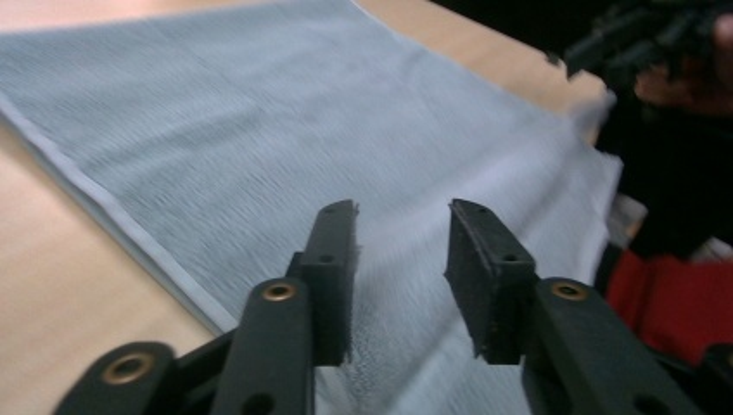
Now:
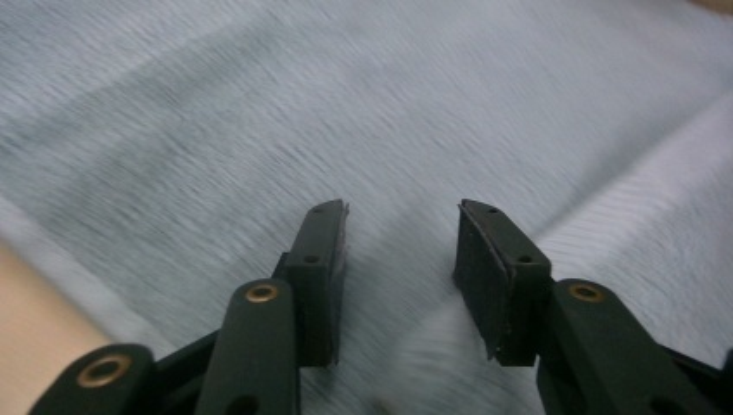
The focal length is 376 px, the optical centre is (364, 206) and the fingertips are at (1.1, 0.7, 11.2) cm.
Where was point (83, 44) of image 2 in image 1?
[146, 117]
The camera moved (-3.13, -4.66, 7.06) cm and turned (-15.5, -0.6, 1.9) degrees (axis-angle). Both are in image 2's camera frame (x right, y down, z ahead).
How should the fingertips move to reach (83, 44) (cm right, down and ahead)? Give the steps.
In image 1: (146, 117)
Lens distortion: small
With the camera's turn undone = (146, 117) rotated by (15.5, 0.6, -1.9) degrees = (123, 9)
Disparity in x = 123 - 83 = 40 px
Pixels from centre = 123 - 364 = -241 px
Depth = (focal length × move right - pixels from centre × move ahead) / disparity = (376 × (-3.13) - (-241) × 7.06) / 40 = (-1176.88 - (-1701.46)) / 40 = 524.58 / 40 = 13.1 cm
Right of the camera = (x - centre x) × depth / focal length = (83 - 364) × 13.1 / 376 = -9.8 cm
Down from the camera = (y - centre y) × depth / focal length = (44 - 206) × 13.1 / 376 = -5.6 cm
Offset = (right, down, depth) - fingertips = (-9.8, -5.6, 13.1) - (1.1, 0.7, 11.2) = (-10.9, -6.3, 1.9) cm
Is that point where the fingertips would close? no
